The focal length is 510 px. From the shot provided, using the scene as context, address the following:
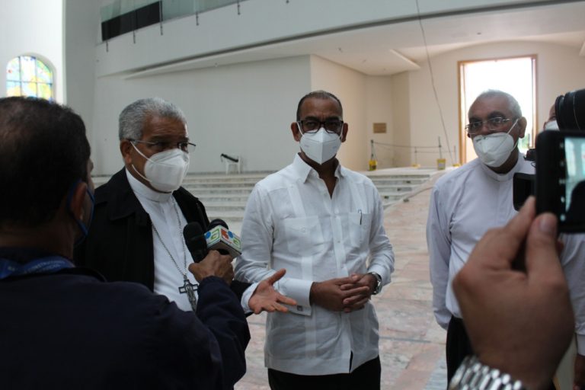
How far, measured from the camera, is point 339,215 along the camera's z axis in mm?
2225

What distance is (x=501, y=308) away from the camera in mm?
617

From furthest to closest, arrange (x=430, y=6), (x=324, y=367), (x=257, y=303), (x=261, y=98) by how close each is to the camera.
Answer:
(x=261, y=98)
(x=430, y=6)
(x=324, y=367)
(x=257, y=303)

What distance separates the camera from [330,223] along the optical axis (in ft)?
7.23

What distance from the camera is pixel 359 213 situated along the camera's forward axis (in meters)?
2.26

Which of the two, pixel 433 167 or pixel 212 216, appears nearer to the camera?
pixel 212 216

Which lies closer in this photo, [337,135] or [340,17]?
[337,135]

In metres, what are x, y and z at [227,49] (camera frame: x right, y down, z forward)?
(-1.87, -4.19, 14.68)

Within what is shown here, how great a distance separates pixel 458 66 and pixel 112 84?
41.1ft

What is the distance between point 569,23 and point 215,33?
9157 millimetres

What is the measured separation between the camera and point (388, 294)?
4.93 m

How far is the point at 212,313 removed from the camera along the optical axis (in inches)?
49.1

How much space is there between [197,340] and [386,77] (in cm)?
1919

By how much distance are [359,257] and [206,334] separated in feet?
4.08

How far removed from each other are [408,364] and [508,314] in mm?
2958

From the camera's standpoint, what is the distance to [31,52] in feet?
61.9

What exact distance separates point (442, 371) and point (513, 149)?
1617 mm

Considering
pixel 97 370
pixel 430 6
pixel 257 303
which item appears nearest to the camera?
pixel 97 370

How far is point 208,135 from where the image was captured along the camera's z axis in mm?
17109

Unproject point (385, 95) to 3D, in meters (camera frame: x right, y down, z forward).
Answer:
(3.48, -3.74, 19.22)

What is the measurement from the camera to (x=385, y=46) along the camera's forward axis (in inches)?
563

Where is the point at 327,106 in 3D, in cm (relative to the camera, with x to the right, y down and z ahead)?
(16, -41, 233)

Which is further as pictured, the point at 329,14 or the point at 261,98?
the point at 261,98
